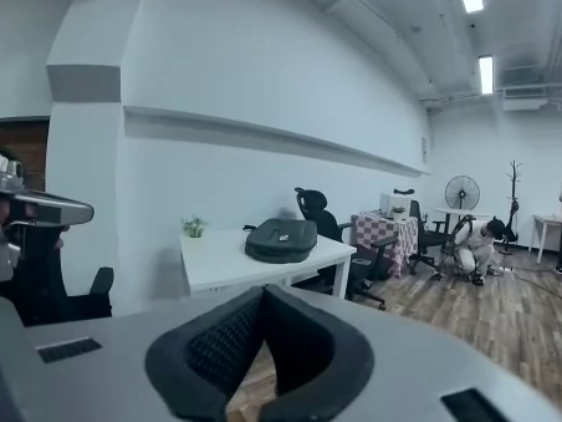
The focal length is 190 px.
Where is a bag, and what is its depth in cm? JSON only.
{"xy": [267, 235], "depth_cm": 96.2}
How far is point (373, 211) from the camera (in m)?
2.320
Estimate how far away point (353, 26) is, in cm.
181.5
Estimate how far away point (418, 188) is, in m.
3.512
